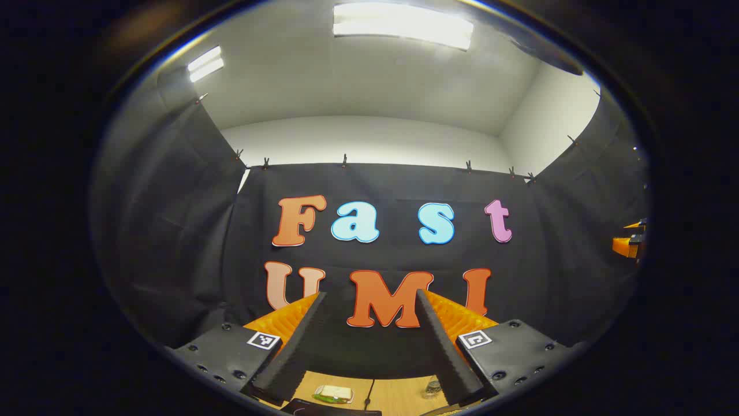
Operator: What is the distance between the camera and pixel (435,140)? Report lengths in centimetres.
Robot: About 116.7 cm from the camera.
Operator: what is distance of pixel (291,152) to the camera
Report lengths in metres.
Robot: Roughly 1.106 m from the viewpoint.
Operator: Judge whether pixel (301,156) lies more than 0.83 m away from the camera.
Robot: Yes
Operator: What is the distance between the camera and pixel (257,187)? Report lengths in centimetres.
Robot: Roughly 69.8 cm.
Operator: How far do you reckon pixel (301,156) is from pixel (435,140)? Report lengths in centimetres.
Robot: I get 92.6 cm.
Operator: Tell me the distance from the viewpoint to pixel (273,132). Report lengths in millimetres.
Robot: It's 1177 mm away.
